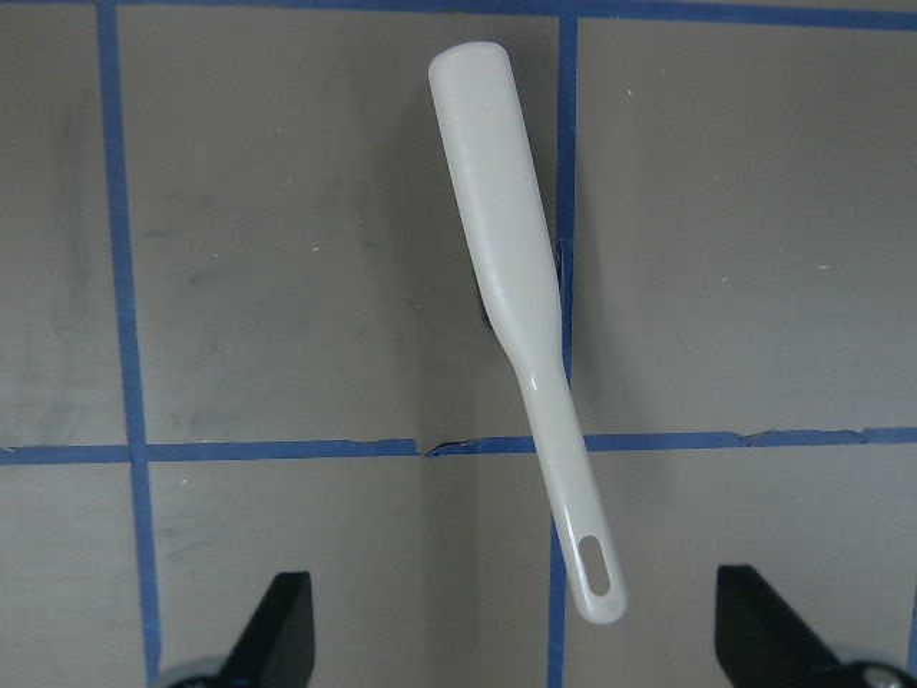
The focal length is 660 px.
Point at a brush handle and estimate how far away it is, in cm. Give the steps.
Position in the image: (479, 113)
Endpoints: (463, 44), (596, 622)
Size in the image = √((596 − 463)² + (622 − 44)²) = 593 px
True size ≈ 27.5 cm
Distance = focal length × true size ÷ size in the image = 660 × 27.5 ÷ 593 = 30.6 cm
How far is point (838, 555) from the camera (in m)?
0.413
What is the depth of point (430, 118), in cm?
35.3
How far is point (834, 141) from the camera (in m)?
0.373
